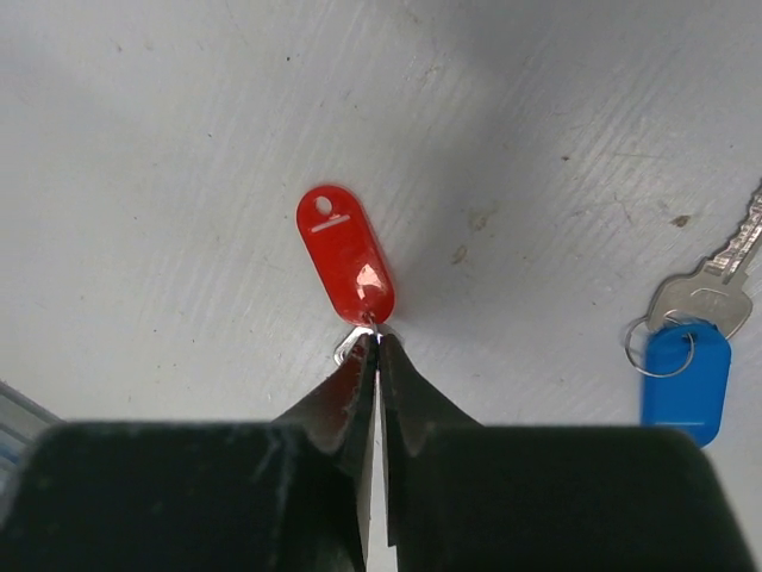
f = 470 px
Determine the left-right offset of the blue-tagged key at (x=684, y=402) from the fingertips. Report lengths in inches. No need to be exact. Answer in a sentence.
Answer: The arm's lateral step to align the jaws with the blue-tagged key at (x=684, y=402) is 4 inches to the right.
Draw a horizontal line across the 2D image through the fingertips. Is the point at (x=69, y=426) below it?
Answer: Yes.
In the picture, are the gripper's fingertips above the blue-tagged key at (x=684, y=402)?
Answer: Yes.
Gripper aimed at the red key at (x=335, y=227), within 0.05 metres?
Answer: Yes
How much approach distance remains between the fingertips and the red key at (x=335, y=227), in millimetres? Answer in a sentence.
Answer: Only counting the approach direction, the red key at (x=335, y=227) is forward of the fingertip plane by 27 millimetres.
